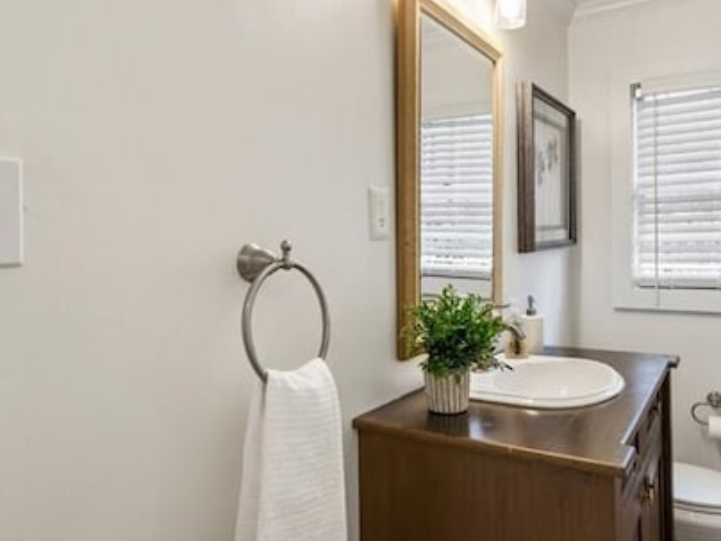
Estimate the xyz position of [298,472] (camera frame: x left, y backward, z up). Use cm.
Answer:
(9, -89, -30)

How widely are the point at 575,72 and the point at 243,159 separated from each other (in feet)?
6.95

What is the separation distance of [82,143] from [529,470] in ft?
2.87

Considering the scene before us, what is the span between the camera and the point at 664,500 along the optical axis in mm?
1699

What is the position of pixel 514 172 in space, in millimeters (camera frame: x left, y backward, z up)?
(-529, -1937, 336)

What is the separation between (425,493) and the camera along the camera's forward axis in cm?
116

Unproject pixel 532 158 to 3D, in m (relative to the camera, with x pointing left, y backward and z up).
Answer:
(-0.61, -2.00, 0.40)

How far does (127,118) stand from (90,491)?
1.59 feet

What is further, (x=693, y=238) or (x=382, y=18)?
(x=693, y=238)

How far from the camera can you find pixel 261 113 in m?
1.01

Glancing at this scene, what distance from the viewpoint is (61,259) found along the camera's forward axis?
0.74 meters

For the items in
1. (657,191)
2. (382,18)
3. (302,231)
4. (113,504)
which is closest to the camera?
(113,504)

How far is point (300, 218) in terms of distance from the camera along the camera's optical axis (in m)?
1.09

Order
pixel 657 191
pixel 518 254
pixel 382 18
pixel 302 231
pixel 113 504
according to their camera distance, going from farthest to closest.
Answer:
pixel 657 191 → pixel 518 254 → pixel 382 18 → pixel 302 231 → pixel 113 504

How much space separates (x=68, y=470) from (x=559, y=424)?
87cm

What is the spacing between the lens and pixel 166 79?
2.77ft

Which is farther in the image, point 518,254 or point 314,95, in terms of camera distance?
point 518,254

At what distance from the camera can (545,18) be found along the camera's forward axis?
231cm

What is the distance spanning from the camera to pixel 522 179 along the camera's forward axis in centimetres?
196

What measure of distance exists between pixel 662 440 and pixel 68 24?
179 centimetres

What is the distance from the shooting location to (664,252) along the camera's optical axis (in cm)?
240

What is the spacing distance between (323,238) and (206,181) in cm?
30

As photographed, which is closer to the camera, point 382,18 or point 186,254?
point 186,254
